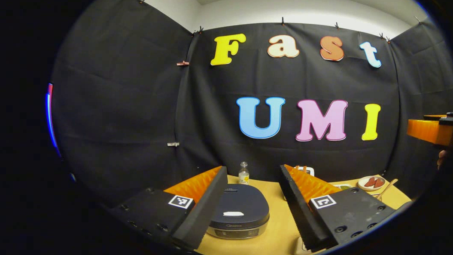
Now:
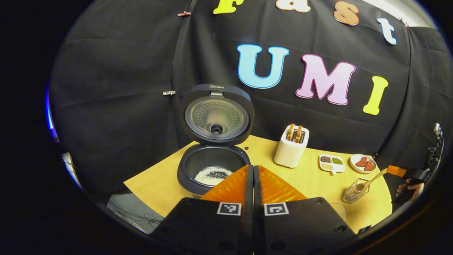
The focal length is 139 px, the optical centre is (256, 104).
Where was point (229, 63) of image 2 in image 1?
[230, 117]
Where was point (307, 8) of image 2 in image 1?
[296, 52]
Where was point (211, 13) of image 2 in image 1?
[209, 65]
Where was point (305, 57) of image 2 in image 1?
[300, 103]
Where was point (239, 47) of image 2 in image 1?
[238, 101]
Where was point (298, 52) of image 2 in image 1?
[293, 99]
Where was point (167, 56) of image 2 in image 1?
[169, 108]
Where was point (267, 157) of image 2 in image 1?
[277, 196]
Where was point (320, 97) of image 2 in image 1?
[319, 138]
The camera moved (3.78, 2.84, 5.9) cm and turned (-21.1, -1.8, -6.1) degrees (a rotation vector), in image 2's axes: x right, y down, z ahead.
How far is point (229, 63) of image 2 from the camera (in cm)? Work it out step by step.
Match in image 1: (230, 117)
Lens distortion: too large to triangulate
Depth by eye ≈ 89.0 cm
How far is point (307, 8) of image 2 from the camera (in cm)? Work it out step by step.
Match in image 1: (296, 52)
Lens distortion: too large to triangulate
Depth by eye ≈ 67.1 cm
